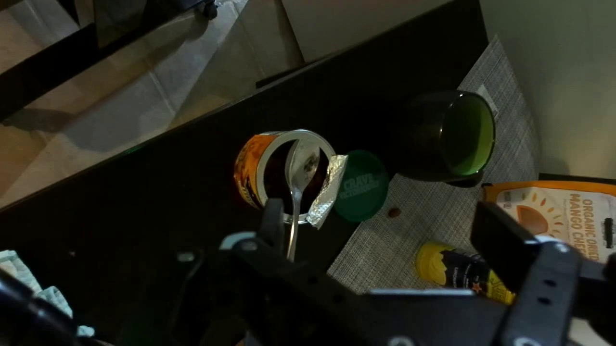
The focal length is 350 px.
distance from the green lid near (363, 185) to pixel (288, 118)	0.127 m
the green lid near (363, 185) depth value	0.432 m
straight-line distance pixel (188, 169) to pixel (328, 67)	0.189 m
pixel (198, 81) → pixel (290, 18) length	0.374 m
pixel (188, 169) or pixel (459, 192) in front	pixel (188, 169)
